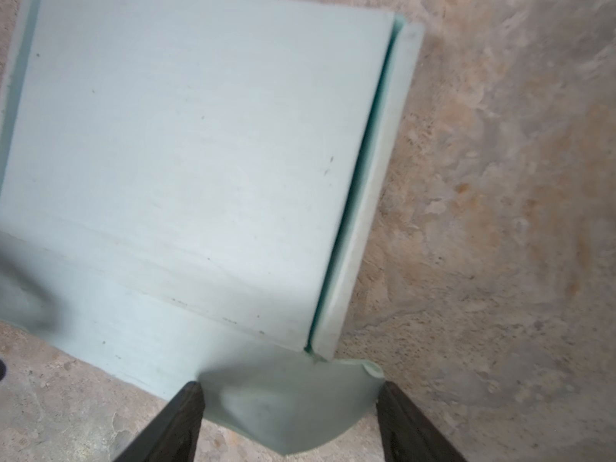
(1) Is the spot at [434, 127] farther from the camera than the spot at [298, 187], or is it the other way around?
Solution: spot at [434, 127]
(2) How far does the camera sit from the spot at [263, 88]? Answer in centimetres. No need to be exact. Digits only.
Solution: 9
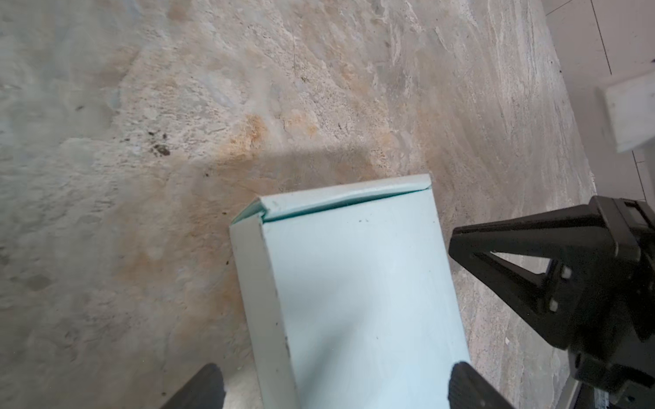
(3) Is the spot at [324, 264] farther from the camera than the spot at [578, 187], or is it the other way around?
Solution: spot at [578, 187]
(4) How far does the camera sit from the spot at [515, 100]? Answer in centimetres. No need to be exact. Digits only.
Solution: 35
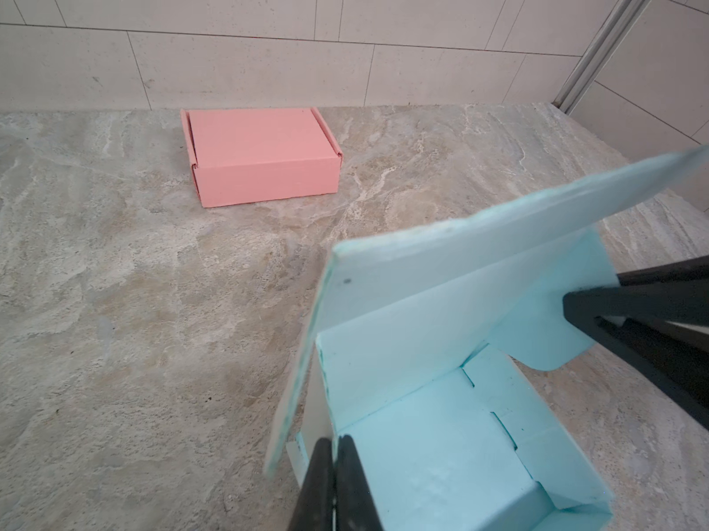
(5) Is the spot at [12, 186] farther from the camera than the spot at [177, 90], or is it the other way around?
Solution: spot at [177, 90]
(6) How far does the camera sit from the spot at [11, 348]? Answer in centimetres. No need to be exact. Digits only.
Solution: 19
